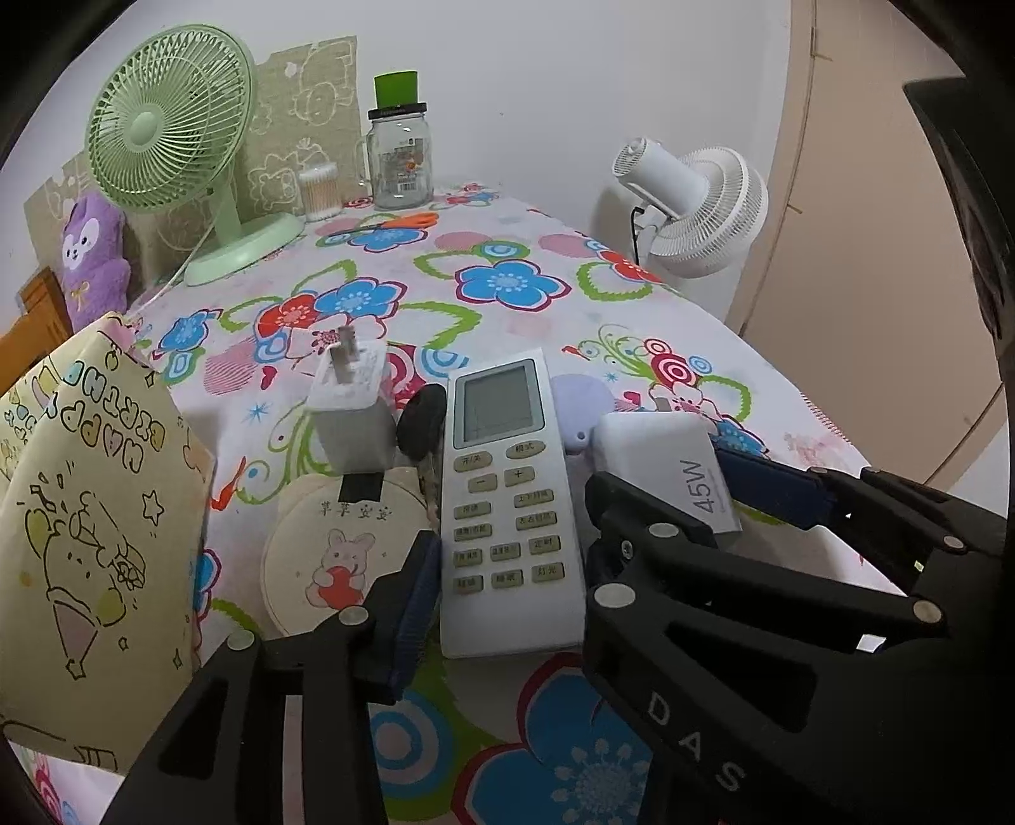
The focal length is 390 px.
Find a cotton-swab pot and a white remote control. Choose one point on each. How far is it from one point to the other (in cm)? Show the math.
Cotton-swab pot: at (318, 191), depth ≈ 39.1 cm
White remote control: at (508, 489), depth ≈ 11.7 cm
Difference in the image plane ≈ 43.1 cm
Depth difference = 39.1 − 11.7 = 27.4 cm
Total distance = √(difference in the image plane² + depth difference²) = √(43.1² + 27.4²) = 51.1 cm
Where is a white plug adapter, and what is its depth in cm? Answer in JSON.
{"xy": [353, 413], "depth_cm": 12.6}
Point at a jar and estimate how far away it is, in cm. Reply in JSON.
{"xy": [400, 153], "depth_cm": 35.9}
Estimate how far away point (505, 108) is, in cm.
46.7
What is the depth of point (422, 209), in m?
0.408
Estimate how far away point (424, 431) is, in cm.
15.5
